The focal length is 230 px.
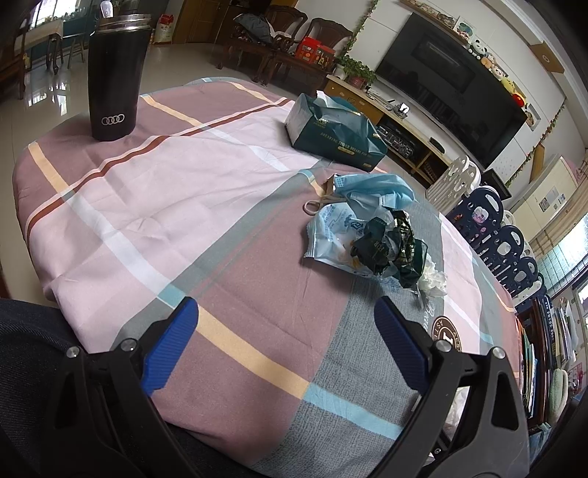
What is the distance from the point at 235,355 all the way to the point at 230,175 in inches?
6.81

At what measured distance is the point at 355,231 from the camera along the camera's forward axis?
21.1 cm

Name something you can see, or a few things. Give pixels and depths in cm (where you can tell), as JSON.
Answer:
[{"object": "dark green tissue pack", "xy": [336, 131], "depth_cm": 29.8}, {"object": "black tumbler", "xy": [117, 77]}, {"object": "television", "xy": [452, 85]}, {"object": "plaid cloth", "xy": [228, 206], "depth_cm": 20.1}, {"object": "low wooden cabinet", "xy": [401, 121], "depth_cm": 170.4}]

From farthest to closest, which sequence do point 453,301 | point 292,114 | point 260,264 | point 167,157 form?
point 292,114, point 453,301, point 167,157, point 260,264

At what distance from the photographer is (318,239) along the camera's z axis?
0.20m

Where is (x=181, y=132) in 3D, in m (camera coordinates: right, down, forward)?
(-0.132, -0.133, 0.248)

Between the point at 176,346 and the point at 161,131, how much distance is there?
0.26 meters

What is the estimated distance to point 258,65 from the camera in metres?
2.16

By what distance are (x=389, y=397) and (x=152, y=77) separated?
8.025 feet

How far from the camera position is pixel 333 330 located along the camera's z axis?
17.0 cm

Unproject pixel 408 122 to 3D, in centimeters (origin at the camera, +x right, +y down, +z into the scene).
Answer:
(129.5, -119.4, 188.6)

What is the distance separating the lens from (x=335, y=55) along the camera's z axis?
6.074 ft

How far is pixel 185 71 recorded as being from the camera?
167.6 cm

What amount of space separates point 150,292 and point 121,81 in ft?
0.72

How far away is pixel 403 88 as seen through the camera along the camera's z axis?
1.75 metres

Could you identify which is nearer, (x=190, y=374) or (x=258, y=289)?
(x=190, y=374)

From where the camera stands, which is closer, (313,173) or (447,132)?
(313,173)

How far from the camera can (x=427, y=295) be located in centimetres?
22.9
